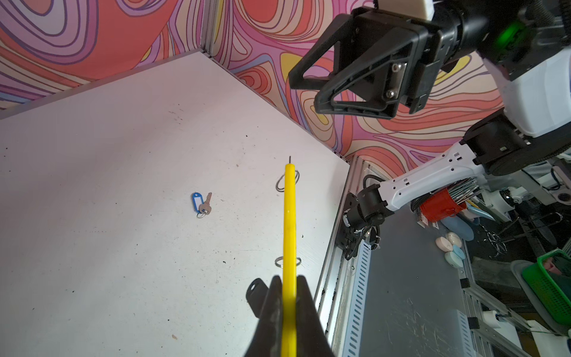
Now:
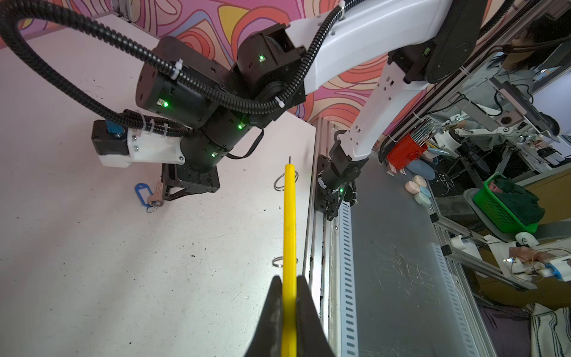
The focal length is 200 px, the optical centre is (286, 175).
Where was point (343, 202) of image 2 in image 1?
[364, 243]
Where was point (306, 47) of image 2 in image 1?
moved
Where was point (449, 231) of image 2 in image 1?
[482, 303]
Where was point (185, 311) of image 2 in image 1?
[210, 307]
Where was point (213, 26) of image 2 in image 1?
[273, 67]
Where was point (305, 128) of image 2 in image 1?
[339, 165]
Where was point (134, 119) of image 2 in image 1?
moved
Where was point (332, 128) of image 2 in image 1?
[366, 168]
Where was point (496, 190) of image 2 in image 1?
[554, 270]
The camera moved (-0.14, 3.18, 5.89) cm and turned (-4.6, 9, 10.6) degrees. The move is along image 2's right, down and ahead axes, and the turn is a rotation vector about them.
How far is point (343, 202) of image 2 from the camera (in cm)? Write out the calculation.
Match in image 1: (364, 243)
Lens distortion: small
Without the rotation = (364, 243) rotated by (4.6, -9, -10.6) degrees = (337, 211)
Parallax in y = 211 - 202 = 9 px, too small to triangulate
Depth by eye ≈ 57.9 cm
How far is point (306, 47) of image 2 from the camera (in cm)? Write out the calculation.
Match in image 1: it moved, so can't triangulate
Depth by eye ≈ 21.5 cm
